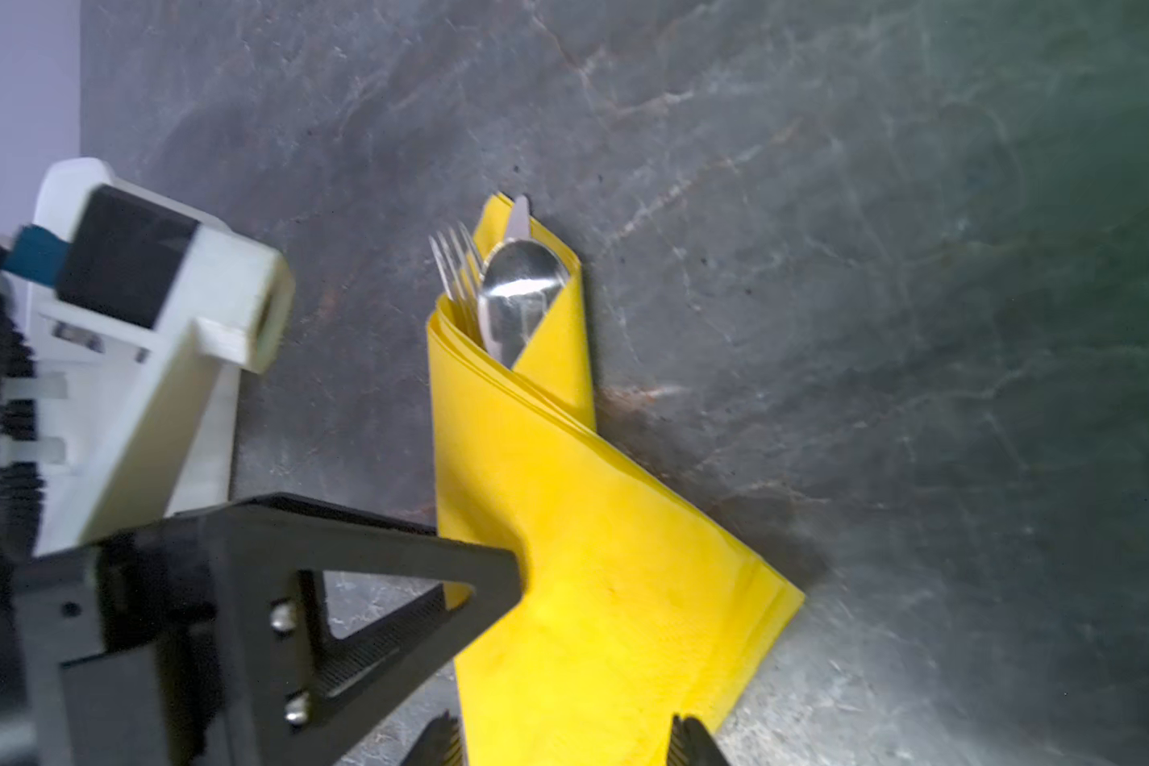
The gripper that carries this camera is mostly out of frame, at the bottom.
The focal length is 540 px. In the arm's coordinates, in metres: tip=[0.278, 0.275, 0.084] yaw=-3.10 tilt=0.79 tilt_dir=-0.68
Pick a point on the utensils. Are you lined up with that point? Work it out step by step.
Utensils: at (512, 288)
Where the gripper would land if it went straight down: (691, 649)
Offset right in the picture ≈ -0.059 m
Offset up in the picture ≈ 0.098 m
Picture right, in the arm's axes = (cos(yaw), sin(yaw)) = (cos(-3.10), sin(-3.10)) = (-0.999, -0.042)
Picture up, in the arm's axes = (-sin(yaw), cos(yaw)) = (0.042, -0.999)
Move = offset right * picture right + offset up * picture up = -0.059 * (-0.999, -0.042) + 0.098 * (0.042, -0.999) = (0.063, -0.095) m
Goal = tip + move = (0.278, 0.275) + (0.063, -0.095) = (0.341, 0.180) m
Distance to move = sqrt(0.063^2 + (-0.095)^2) = 0.114 m
Lined up (within 0.02 m)? 0.114 >= 0.02, so no
